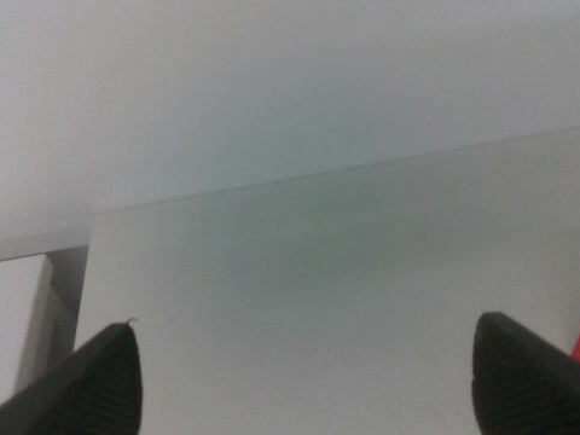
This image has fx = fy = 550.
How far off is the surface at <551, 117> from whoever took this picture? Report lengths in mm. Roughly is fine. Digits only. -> 705
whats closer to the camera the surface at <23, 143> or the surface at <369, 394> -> surface at <369, 394>
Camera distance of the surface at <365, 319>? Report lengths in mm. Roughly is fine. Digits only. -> 563
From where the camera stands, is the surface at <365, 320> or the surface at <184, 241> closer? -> surface at <365, 320>
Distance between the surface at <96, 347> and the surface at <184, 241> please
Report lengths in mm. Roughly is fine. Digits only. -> 577
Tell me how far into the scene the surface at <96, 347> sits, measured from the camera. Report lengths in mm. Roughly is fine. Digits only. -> 103
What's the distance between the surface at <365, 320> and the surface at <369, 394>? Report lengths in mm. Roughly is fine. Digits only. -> 80
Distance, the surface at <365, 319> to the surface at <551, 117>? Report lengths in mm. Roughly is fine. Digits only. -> 374
